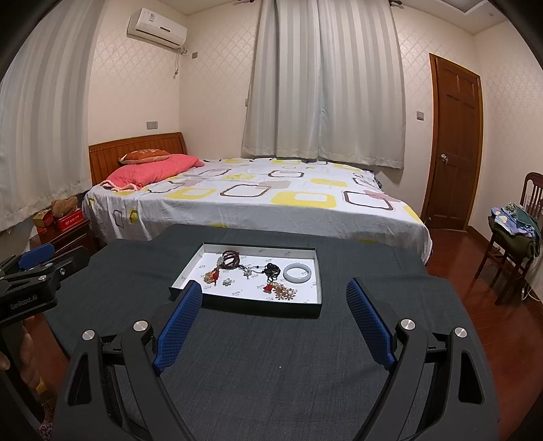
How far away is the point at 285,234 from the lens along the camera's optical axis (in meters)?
0.734

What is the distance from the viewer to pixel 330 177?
133.0 centimetres

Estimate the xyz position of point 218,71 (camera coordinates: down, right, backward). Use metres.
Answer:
(-1.797, -0.649, -1.833)

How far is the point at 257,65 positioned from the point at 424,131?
6.153ft

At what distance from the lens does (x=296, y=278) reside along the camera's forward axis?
480 millimetres

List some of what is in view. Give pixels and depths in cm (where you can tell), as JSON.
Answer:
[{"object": "pale bangle", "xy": [297, 272]}, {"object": "wooden door", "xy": [455, 146]}, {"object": "small flower charm", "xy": [226, 281], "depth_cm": 47.9}, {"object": "black cord necklace", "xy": [272, 270]}, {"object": "dark red bead bracelet", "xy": [231, 260]}, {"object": "dark cloth table", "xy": [272, 356], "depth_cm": 30.1}]

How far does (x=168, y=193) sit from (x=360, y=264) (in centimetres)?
95.6

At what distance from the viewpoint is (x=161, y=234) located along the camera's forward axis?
0.754 m

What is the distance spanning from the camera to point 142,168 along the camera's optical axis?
127.7 centimetres

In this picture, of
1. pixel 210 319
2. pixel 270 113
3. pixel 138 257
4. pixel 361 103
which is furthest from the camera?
pixel 270 113

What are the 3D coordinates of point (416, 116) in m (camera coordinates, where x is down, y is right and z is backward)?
(-1.156, 1.478, -1.549)

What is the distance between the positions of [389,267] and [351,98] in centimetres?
177.0

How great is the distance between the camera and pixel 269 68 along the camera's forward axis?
1.674m

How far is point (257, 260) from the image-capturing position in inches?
22.20

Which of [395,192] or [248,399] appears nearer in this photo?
[248,399]

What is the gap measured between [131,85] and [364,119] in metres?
2.311

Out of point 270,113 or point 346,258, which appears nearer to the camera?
point 346,258

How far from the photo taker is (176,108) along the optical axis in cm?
205.4
